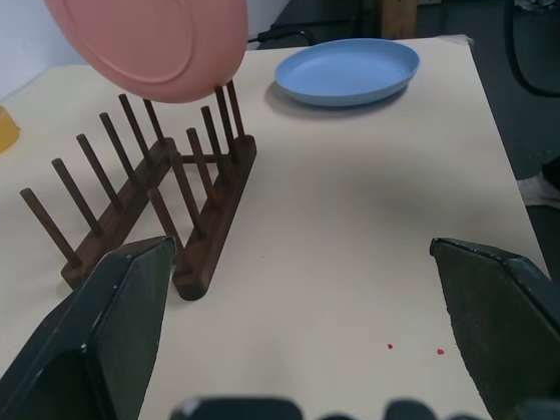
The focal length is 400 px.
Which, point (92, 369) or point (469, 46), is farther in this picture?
point (469, 46)

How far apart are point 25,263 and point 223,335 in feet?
0.674

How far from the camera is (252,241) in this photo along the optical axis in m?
0.320

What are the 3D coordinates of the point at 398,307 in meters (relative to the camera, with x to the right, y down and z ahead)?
(0.076, 0.063, 0.255)

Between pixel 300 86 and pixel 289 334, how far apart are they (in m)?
0.358

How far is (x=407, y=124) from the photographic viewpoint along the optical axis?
1.384ft

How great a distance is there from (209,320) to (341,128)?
259mm

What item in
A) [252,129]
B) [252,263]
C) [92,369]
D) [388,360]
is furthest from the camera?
[252,129]

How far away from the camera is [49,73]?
721mm

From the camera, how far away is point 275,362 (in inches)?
9.37

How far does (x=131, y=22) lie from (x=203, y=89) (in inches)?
2.71

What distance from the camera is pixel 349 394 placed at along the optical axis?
21.7 centimetres

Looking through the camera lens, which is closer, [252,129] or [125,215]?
[125,215]

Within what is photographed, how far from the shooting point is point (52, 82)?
0.682 m

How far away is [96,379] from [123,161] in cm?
33.8

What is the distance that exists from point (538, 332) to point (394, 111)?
411 mm

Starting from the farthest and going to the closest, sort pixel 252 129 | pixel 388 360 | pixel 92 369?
pixel 252 129 → pixel 388 360 → pixel 92 369

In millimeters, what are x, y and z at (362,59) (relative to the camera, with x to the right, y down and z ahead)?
(114, -208, 552)

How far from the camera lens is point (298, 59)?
0.555 meters

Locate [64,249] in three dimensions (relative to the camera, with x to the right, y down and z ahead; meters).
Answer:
(-0.160, 0.029, 0.289)

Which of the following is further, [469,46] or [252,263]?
[469,46]

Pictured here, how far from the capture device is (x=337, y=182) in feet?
1.186

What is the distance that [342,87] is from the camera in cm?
50.2
